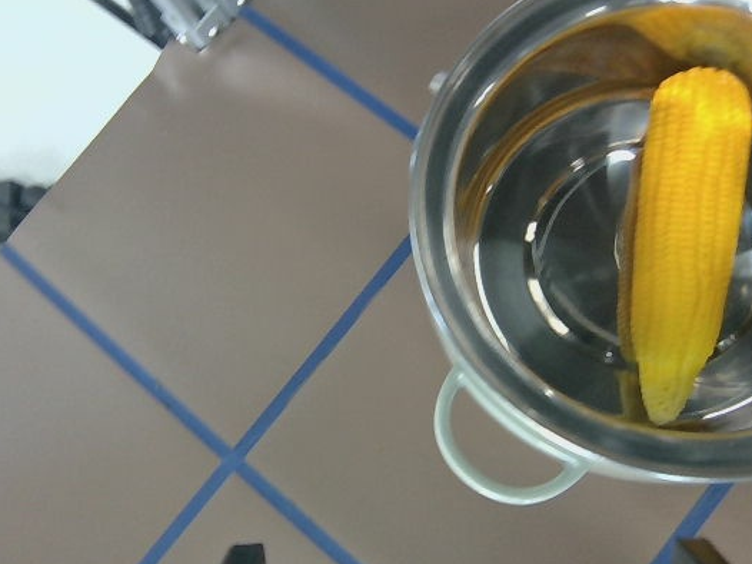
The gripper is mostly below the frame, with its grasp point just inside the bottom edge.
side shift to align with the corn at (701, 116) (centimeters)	right 12.7
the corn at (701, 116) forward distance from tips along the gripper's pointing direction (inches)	6.8
